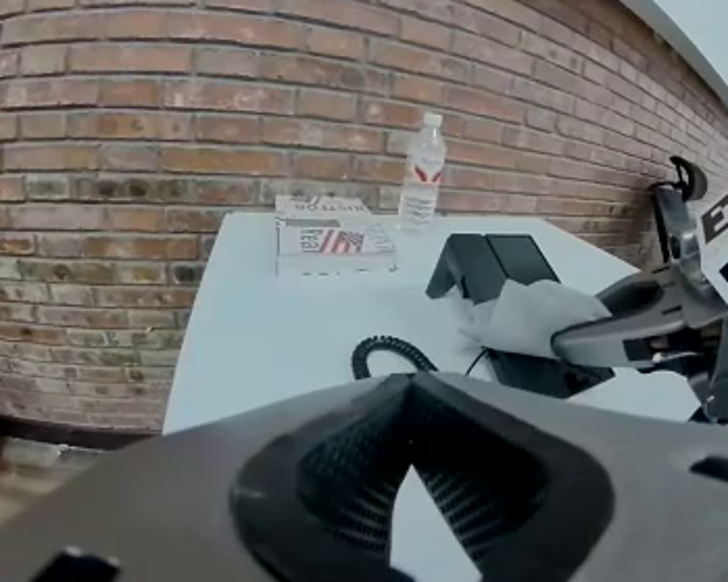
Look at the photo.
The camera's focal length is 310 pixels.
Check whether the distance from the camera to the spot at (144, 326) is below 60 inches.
Yes
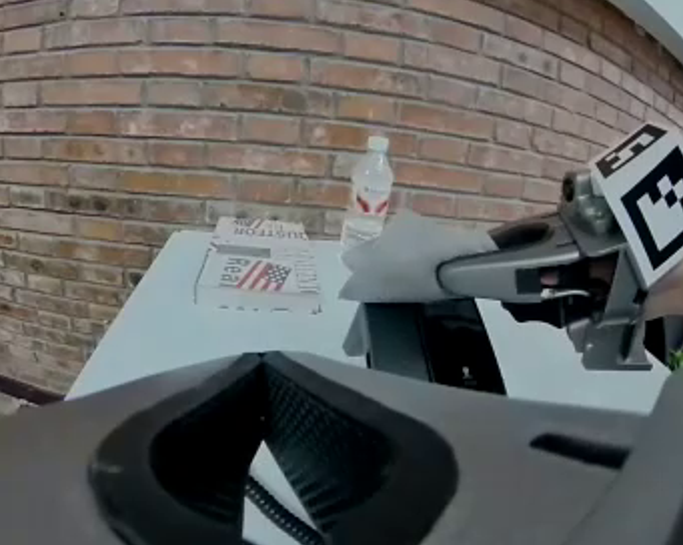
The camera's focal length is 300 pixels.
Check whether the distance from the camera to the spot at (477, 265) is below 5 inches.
No
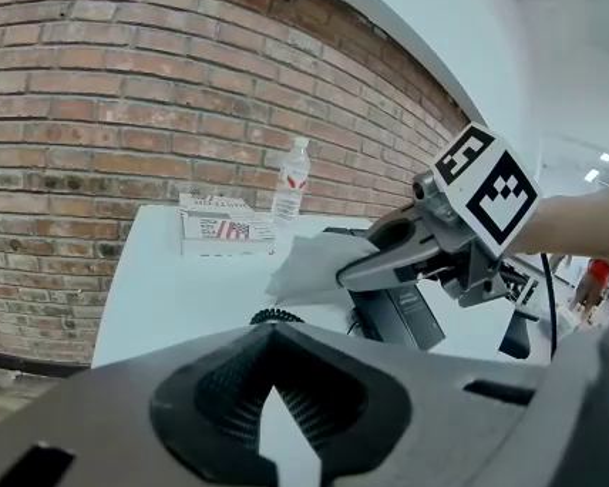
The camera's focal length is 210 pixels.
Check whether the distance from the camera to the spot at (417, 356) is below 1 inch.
No
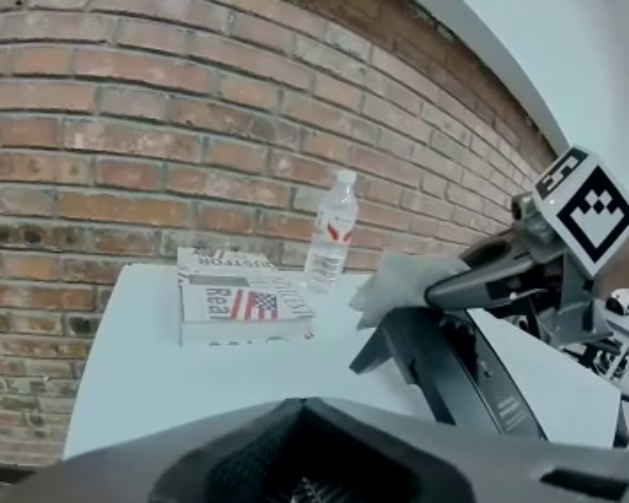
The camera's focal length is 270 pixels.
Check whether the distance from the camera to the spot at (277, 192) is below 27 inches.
Yes
